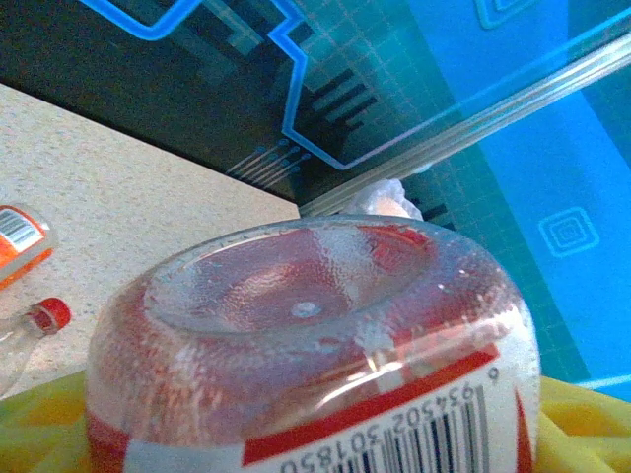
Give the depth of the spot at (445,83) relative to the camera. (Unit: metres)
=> 0.645 metres
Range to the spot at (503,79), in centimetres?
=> 67.9 centimetres
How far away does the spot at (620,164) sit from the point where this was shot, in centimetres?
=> 64.1 centimetres
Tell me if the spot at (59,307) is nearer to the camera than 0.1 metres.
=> no
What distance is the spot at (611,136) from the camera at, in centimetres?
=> 65.3 centimetres
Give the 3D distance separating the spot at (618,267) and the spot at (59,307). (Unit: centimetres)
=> 77.9 centimetres
